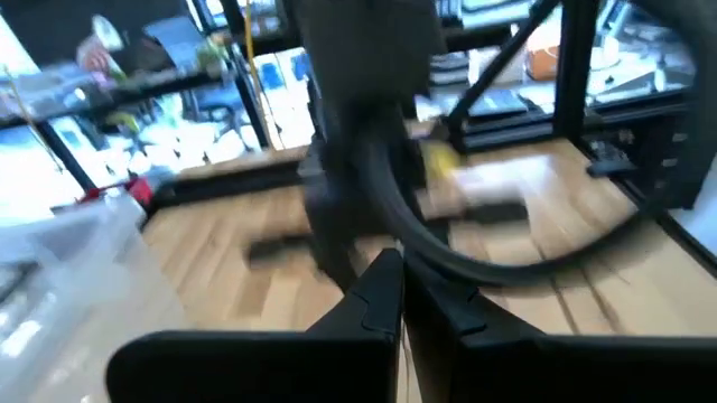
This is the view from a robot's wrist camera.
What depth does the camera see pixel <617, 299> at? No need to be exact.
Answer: about 327 millimeters
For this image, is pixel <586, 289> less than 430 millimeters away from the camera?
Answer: yes
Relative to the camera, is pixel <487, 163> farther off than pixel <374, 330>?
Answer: yes
